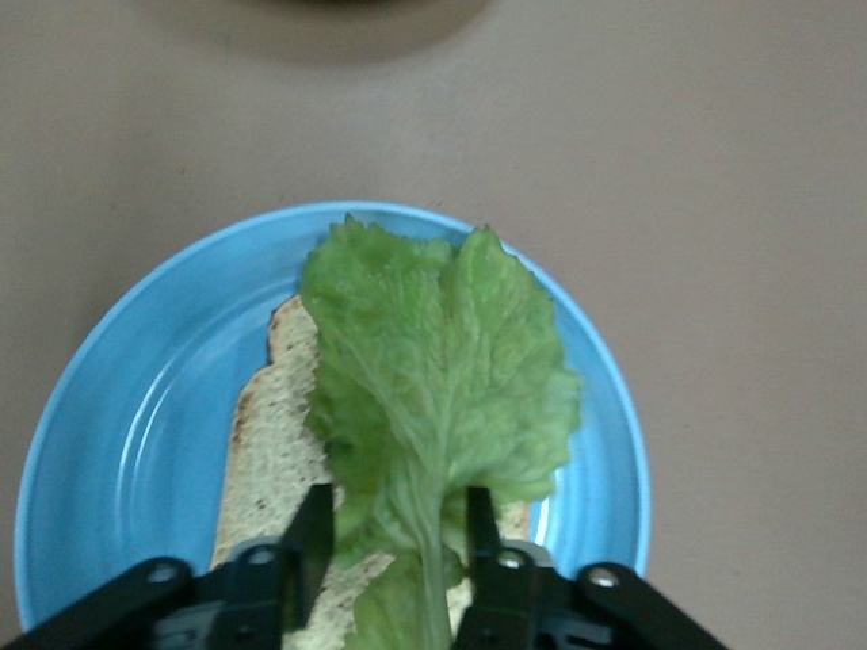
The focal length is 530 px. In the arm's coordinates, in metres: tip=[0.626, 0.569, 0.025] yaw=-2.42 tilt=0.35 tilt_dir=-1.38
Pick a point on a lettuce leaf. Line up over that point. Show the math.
Lettuce leaf: at (435, 393)
Spot straight below the gripper: (402, 517)
Offset right in the image ≈ 0.005 m
Offset up in the image ≈ 0.036 m
Image right, in the arm's axes = (cos(yaw), sin(yaw)) = (cos(-2.42), sin(-2.42)) = (-0.751, -0.661)
Image up, in the arm's axes = (-sin(yaw), cos(yaw)) = (0.661, -0.751)
Move = offset right · image right + offset up · image up = 0.005 · (-0.751, -0.661) + 0.036 · (0.661, -0.751) = (0.020, -0.030) m
Goal = tip + move = (0.626, 0.569) + (0.020, -0.030) = (0.646, 0.539) m
Distance to move = √(0.020² + (-0.030)²) = 0.036 m
Lined up to begin with (within 0.02 m)? 0.036 ≥ 0.02, so no
